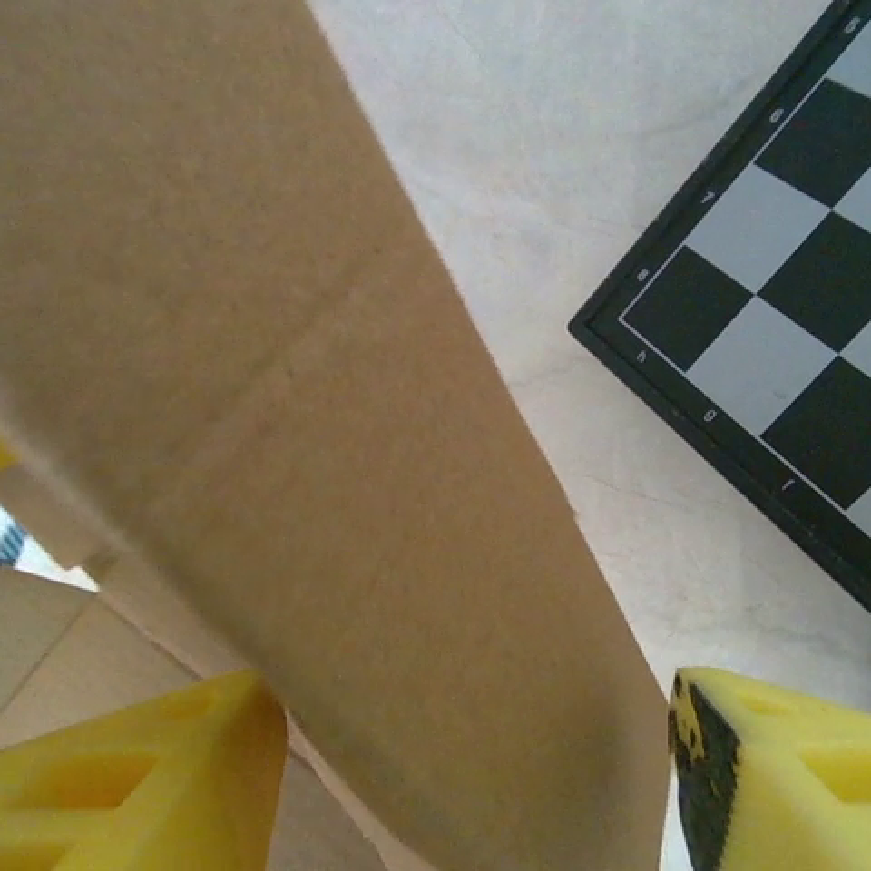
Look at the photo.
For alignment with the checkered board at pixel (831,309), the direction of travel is right.
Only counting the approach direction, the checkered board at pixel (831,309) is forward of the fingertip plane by 18.4 centimetres.
